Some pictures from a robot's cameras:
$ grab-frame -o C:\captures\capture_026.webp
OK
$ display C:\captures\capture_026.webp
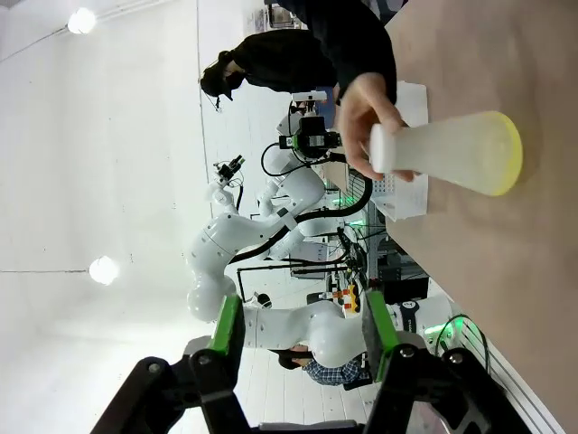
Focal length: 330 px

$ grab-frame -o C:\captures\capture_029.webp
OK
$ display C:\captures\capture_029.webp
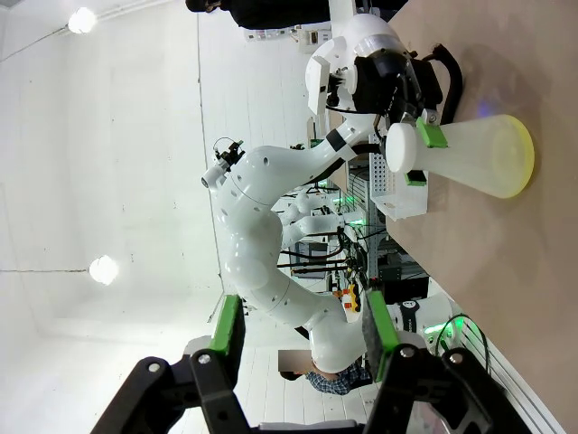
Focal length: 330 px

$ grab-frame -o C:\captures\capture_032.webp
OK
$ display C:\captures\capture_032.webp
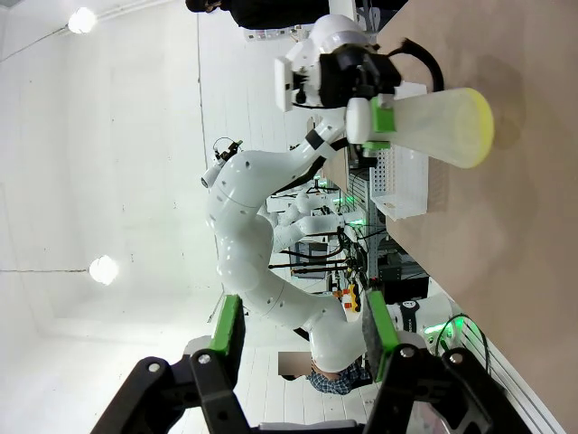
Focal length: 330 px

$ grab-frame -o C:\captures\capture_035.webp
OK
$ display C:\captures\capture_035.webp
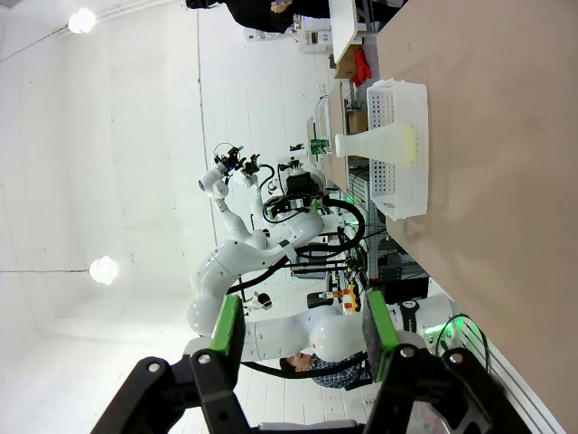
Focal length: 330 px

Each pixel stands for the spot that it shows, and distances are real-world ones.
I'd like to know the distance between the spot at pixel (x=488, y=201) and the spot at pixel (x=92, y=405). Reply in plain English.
Going straight from the spot at pixel (x=488, y=201) to the spot at pixel (x=92, y=405) covers 13.3 ft.
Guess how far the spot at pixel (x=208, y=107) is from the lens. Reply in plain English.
From the viewpoint of this photo, the spot at pixel (x=208, y=107) is 13.9 ft away.
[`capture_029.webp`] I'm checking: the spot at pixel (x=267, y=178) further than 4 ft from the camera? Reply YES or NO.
NO
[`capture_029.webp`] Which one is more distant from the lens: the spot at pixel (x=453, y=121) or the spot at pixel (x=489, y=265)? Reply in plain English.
Seen from the camera, of the spot at pixel (x=453, y=121) and the spot at pixel (x=489, y=265) the further one is the spot at pixel (x=453, y=121).
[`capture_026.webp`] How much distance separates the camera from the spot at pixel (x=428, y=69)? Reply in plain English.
The distance from the camera to the spot at pixel (x=428, y=69) is 1.8 ft.
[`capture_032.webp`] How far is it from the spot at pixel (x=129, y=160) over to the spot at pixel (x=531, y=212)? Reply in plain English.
As the crow flies, the spot at pixel (x=129, y=160) to the spot at pixel (x=531, y=212) is 15.8 ft.
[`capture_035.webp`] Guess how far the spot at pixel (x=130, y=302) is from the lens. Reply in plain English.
Seen from the camera, the spot at pixel (x=130, y=302) lies at a depth of 15.3 ft.
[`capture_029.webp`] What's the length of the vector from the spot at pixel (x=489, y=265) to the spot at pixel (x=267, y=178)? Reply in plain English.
The segment joining the spot at pixel (x=489, y=265) and the spot at pixel (x=267, y=178) has a length of 1.3 ft.
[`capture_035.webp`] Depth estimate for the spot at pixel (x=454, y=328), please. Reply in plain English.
Relative to the camera, the spot at pixel (x=454, y=328) sits at a depth of 2.5 ft.
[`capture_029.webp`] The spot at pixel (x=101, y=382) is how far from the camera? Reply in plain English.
The spot at pixel (x=101, y=382) sits 10.3 ft from the camera.
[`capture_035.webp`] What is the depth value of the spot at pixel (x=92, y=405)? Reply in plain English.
In camera coordinates, the spot at pixel (x=92, y=405) has a depth of 9.2 ft.
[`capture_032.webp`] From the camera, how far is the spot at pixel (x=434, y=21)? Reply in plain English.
In camera coordinates, the spot at pixel (x=434, y=21) has a depth of 1.6 ft.
